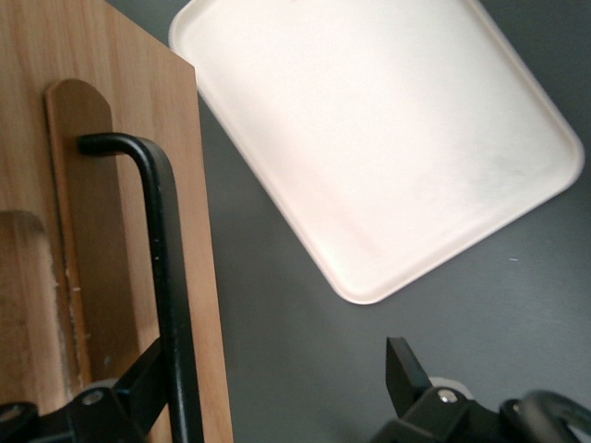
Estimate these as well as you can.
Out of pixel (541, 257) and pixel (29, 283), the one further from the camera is pixel (541, 257).
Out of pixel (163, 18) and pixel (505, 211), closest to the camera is pixel (505, 211).
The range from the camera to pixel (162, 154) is 13.2cm.
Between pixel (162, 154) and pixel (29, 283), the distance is 6.2cm.
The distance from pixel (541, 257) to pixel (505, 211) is 5.6cm.
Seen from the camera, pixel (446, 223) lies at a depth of 36.4cm.
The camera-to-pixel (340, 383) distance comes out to 40.3cm.
